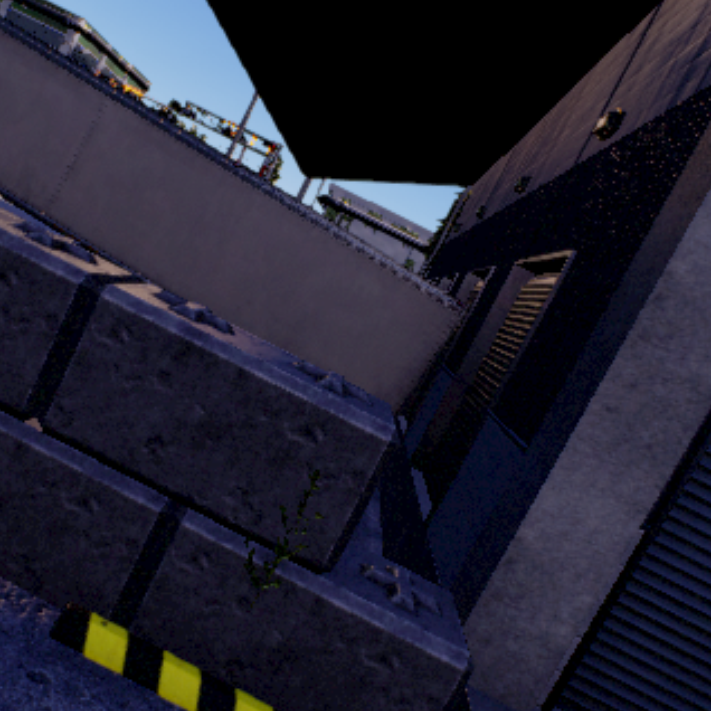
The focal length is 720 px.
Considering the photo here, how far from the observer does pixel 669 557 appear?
17.5 feet

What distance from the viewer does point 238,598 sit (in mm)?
4182

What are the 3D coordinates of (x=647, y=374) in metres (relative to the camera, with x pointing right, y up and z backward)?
(1.88, -0.13, -4.85)

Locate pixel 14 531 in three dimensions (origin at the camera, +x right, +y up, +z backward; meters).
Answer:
(-2.08, -1.07, -4.16)

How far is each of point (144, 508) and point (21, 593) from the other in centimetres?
89

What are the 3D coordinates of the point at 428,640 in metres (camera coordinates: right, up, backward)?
(0.41, -1.68, -4.23)

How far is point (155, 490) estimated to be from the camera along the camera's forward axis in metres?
4.20

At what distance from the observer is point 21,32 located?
12.8 m

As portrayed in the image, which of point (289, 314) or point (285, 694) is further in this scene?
point (289, 314)

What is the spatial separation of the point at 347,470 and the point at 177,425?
1020 millimetres

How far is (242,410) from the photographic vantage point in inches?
161

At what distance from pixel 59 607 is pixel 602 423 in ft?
12.0

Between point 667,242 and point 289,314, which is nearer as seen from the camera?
point 667,242

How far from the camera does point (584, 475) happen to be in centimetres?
491

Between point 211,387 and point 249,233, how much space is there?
9386 mm

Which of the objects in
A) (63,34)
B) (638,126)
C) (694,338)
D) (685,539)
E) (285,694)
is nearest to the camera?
(285,694)

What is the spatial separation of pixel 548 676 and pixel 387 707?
4.60 feet

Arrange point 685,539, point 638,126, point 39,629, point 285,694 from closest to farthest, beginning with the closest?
point 39,629
point 285,694
point 685,539
point 638,126

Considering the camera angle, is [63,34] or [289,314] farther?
[63,34]

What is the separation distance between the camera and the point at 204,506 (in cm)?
414

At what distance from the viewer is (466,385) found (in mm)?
11042

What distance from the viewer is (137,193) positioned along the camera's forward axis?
13.0 meters

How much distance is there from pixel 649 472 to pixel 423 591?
5.54ft
